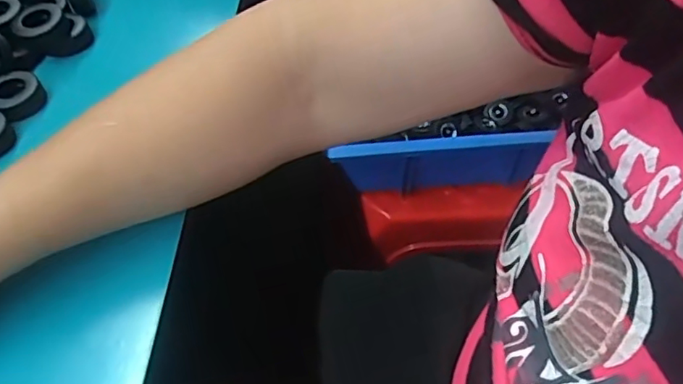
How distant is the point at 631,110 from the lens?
0.21 meters

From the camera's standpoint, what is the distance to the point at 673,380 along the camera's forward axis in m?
0.20

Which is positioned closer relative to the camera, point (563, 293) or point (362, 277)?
point (563, 293)

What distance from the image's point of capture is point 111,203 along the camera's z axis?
0.30 m

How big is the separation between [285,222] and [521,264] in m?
0.41

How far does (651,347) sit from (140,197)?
24.5 centimetres

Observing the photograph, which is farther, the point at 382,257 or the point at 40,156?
the point at 382,257

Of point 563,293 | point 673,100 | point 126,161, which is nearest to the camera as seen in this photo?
point 673,100

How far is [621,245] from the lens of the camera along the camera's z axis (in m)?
0.21

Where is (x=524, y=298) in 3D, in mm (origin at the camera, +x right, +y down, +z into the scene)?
(87, 51, 270)

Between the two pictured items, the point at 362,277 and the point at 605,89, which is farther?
the point at 362,277

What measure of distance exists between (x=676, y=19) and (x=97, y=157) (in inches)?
10.05

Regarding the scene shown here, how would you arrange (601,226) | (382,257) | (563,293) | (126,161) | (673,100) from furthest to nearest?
(382,257)
(126,161)
(563,293)
(601,226)
(673,100)

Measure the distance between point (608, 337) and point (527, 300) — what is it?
5.0 centimetres

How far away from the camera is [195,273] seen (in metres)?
0.64

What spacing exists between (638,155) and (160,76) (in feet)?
0.73

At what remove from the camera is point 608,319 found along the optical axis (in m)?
0.22

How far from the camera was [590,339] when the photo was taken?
23.0 cm

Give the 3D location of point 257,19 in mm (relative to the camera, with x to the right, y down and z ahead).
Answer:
(-43, -89, 288)

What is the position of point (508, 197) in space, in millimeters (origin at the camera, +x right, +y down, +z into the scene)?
(206, 6, 694)

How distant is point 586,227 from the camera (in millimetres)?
226

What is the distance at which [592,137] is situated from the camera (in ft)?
0.76

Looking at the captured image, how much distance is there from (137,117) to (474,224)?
1.621 feet
